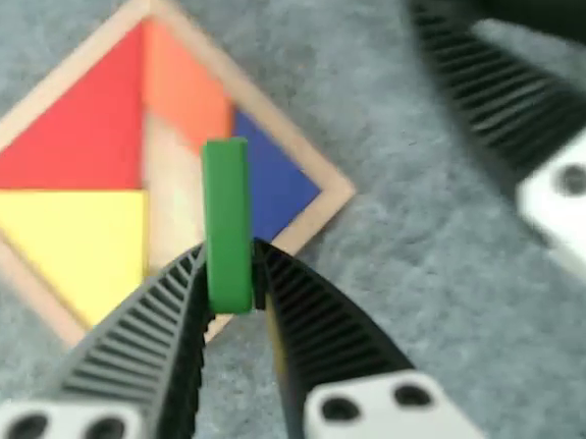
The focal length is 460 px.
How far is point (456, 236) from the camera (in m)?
0.187
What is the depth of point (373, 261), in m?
0.186
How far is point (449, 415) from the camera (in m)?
0.069
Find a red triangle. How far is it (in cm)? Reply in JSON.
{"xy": [83, 146], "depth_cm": 18.4}
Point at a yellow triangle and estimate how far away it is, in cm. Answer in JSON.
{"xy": [83, 239], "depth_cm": 18.1}
